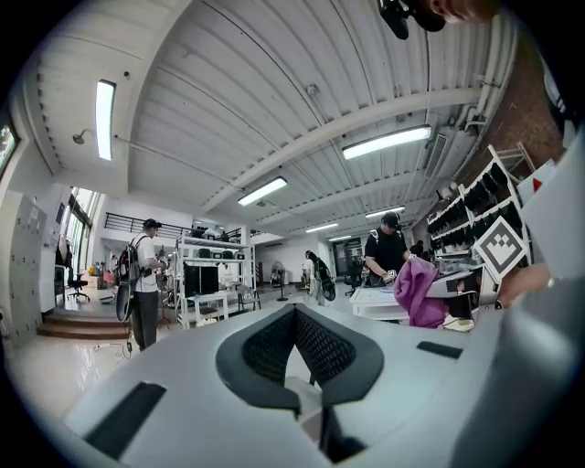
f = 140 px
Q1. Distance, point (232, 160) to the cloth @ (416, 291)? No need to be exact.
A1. Around 2.6 m.

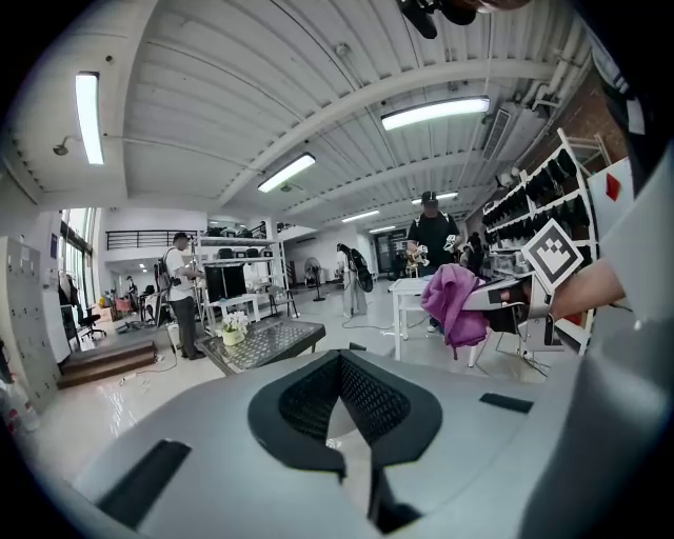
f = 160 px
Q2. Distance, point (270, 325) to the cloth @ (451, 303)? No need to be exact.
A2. Around 1.2 m.

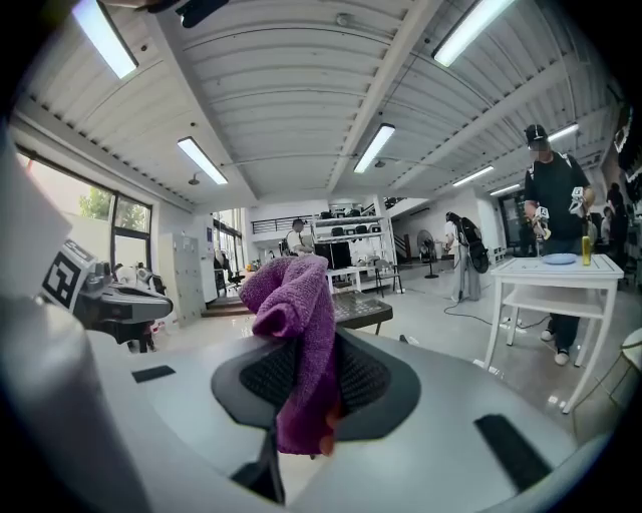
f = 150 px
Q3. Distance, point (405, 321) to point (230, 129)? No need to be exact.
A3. Around 3.6 m.

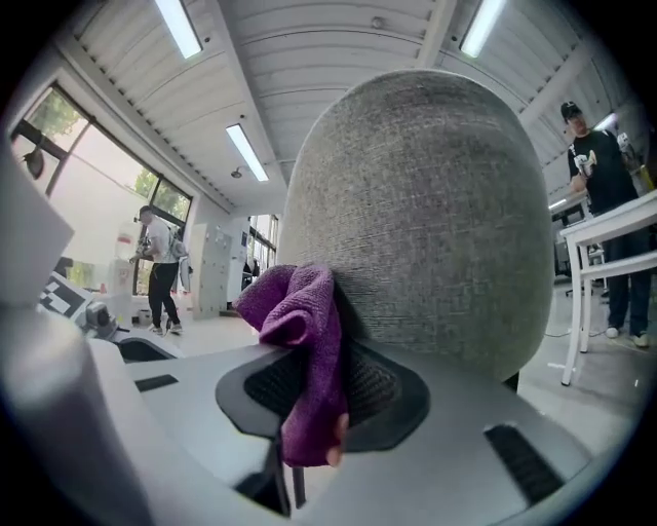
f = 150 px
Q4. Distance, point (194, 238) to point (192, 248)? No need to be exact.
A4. Around 0.2 m.

